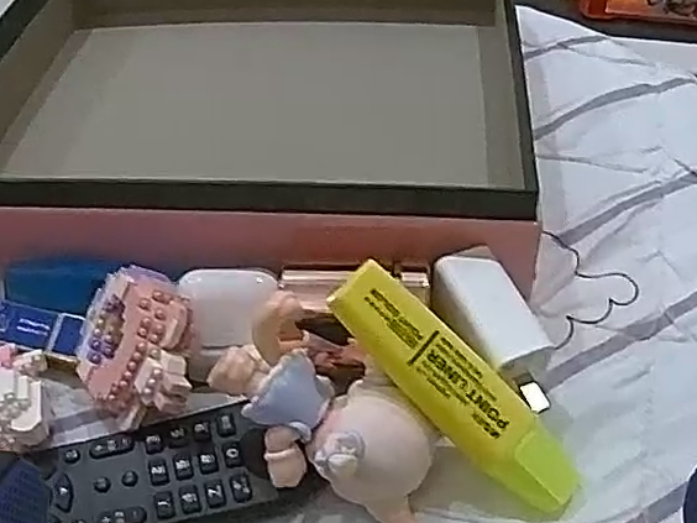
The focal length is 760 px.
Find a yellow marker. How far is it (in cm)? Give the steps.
Pixel: (454, 388)
Endpoints: (429, 420), (486, 363)
Span in the image = √((486 − 429)² + (420 − 363)²) = 81 px
True span ≈ 2.5 cm
Depth = focal length × true span ÷ span in the image = 760 × 2.5 ÷ 81 = 23.5 cm
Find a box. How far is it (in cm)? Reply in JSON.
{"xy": [276, 98], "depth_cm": 40.5}
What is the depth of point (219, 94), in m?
0.41
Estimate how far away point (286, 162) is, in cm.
36.6
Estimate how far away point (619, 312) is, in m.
0.30
